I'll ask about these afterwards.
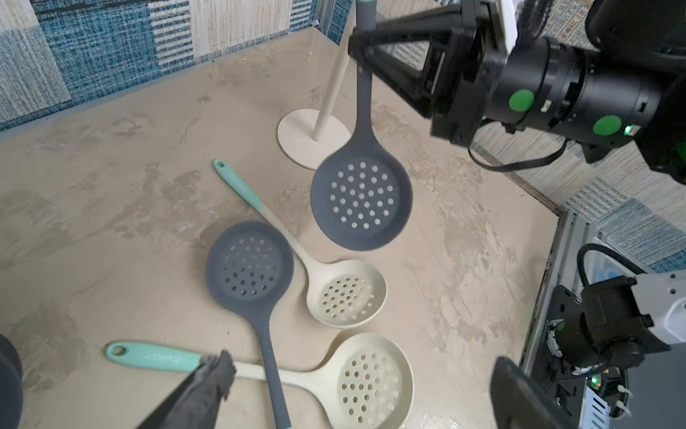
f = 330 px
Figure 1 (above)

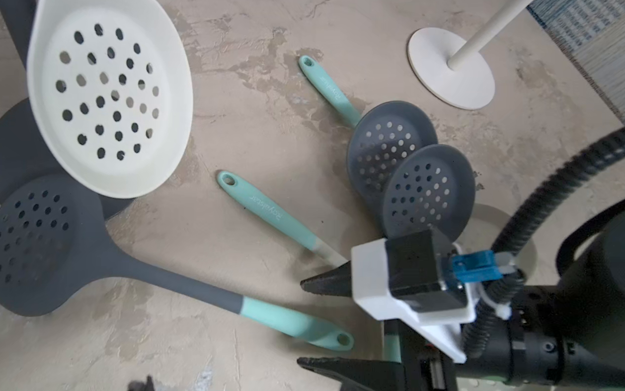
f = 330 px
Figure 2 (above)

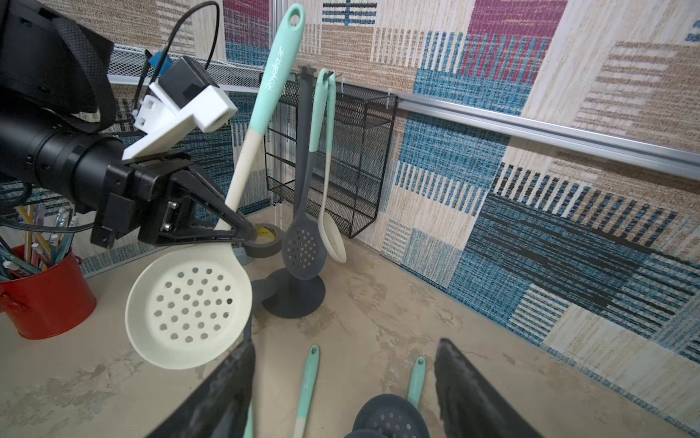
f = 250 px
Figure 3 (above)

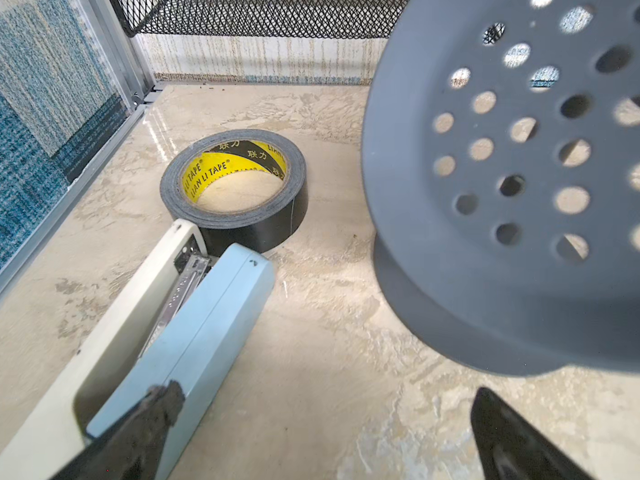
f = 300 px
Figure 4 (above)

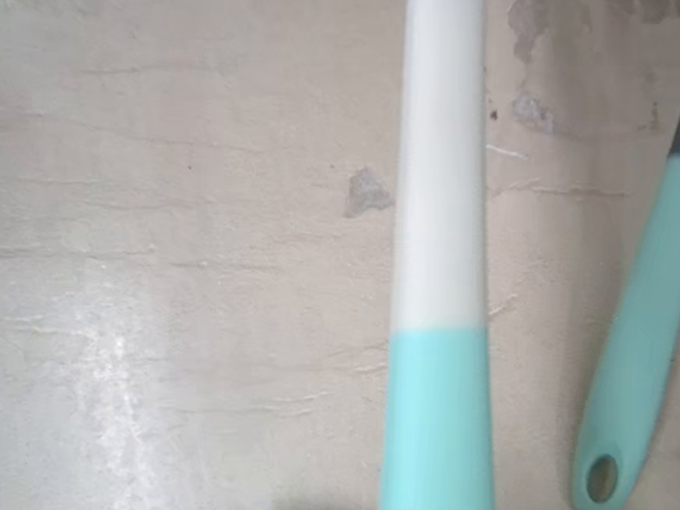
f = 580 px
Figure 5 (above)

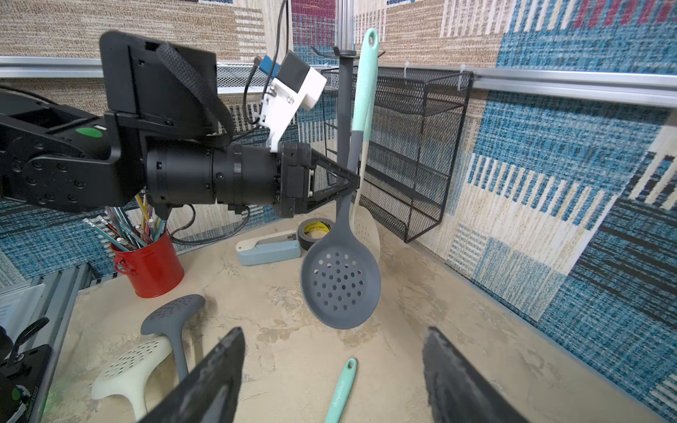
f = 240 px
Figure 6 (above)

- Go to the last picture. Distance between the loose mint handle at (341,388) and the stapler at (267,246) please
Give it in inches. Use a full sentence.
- The actual distance between the loose mint handle at (341,388) and the stapler at (267,246) is close to 12.7 inches.
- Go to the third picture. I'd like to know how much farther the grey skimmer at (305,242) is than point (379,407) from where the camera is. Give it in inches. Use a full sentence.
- Behind point (379,407), at a greater camera distance, sits the grey skimmer at (305,242), by 4.6 inches.
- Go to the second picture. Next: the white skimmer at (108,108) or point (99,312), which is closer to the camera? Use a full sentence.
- Comparing how far the white skimmer at (108,108) and point (99,312) are from the camera, the nearer is the white skimmer at (108,108).
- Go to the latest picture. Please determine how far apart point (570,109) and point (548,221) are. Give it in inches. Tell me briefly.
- From point (570,109) to point (548,221) it is 6.7 inches.
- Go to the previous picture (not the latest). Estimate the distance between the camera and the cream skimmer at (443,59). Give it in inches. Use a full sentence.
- Relative to the camera, the cream skimmer at (443,59) sits at a depth of 3.9 inches.
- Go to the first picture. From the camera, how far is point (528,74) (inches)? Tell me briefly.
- In camera coordinates, point (528,74) has a depth of 7.9 inches.
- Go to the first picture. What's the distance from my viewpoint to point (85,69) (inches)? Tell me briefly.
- The depth at point (85,69) is 19.6 inches.
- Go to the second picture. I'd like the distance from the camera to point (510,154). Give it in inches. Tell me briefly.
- From the lens, point (510,154) is about 20.0 inches away.
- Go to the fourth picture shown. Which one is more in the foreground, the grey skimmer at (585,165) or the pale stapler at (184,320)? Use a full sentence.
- Between the grey skimmer at (585,165) and the pale stapler at (184,320), the one that comes first in depth is the grey skimmer.
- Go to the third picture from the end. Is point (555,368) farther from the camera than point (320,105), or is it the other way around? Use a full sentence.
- Given point (555,368) and point (320,105), the farther one from the lens is point (320,105).
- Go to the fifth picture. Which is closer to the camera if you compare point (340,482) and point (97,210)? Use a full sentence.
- Looking at point (340,482) and point (97,210), what sits nearer the lens is point (340,482).
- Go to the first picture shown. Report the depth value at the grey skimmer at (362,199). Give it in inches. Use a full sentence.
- In camera coordinates, the grey skimmer at (362,199) has a depth of 13.5 inches.
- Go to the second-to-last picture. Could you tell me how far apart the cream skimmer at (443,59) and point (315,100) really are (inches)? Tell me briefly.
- The cream skimmer at (443,59) and point (315,100) are 4.9 inches apart.
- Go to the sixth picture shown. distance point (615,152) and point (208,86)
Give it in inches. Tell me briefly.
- The distance from point (615,152) to point (208,86) is 19.9 inches.
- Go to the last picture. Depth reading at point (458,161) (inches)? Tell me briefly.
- The z-distance from the camera to point (458,161) is 20.4 inches.
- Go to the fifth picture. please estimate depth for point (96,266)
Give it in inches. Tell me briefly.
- Point (96,266) lies at roughly 8.1 inches from the camera.
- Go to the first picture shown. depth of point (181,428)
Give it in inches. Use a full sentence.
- From where the picture was taken, point (181,428) is about 2.9 inches away.
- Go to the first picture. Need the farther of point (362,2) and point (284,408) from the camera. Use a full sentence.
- Between point (362,2) and point (284,408), the object deeper in the scene is point (284,408).
